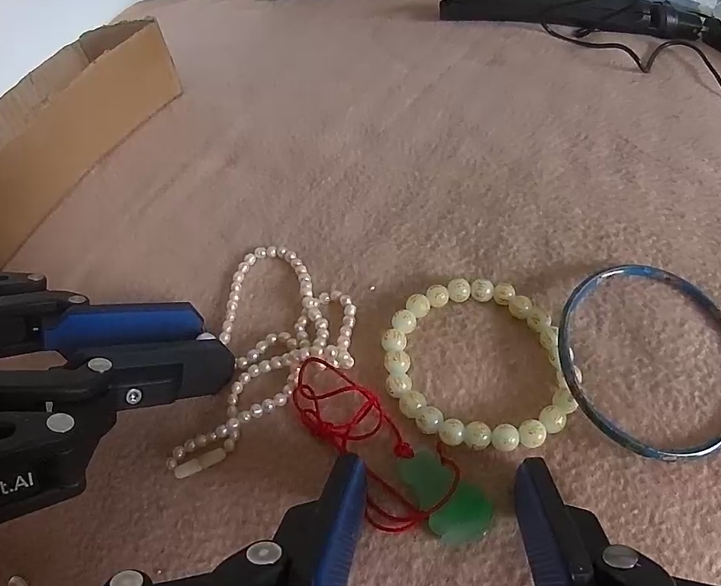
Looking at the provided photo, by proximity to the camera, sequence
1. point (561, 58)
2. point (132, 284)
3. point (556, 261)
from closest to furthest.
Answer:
1. point (556, 261)
2. point (132, 284)
3. point (561, 58)

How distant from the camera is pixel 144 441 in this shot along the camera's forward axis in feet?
0.481

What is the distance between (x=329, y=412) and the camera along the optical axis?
14.0 cm

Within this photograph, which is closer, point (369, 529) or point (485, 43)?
point (369, 529)

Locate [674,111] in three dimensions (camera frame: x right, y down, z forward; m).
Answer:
(0.171, -0.110, 0.209)

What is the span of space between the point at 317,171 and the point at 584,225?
121 millimetres

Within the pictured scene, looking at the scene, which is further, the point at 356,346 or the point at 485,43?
the point at 485,43

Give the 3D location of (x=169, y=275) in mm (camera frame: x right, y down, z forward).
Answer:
(-83, -9, 193)

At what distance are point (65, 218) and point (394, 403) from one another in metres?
0.241

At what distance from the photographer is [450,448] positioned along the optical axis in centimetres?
12.5

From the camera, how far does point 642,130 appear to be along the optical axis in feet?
0.659

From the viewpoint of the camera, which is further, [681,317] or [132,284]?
[132,284]

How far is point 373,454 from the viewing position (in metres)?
0.128

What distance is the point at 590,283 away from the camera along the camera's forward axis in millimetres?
146

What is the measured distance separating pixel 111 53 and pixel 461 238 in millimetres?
257

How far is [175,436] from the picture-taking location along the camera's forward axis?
146 millimetres

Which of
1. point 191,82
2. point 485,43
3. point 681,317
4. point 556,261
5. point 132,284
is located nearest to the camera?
point 681,317

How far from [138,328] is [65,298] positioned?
0.099 ft

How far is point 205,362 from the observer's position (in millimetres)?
142

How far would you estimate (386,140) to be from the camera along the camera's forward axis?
0.724 ft

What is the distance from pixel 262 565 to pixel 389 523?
0.055 metres

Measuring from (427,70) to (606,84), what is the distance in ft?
0.353

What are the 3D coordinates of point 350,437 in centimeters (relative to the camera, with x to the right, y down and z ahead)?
(-0.3, 4.2, 13.2)
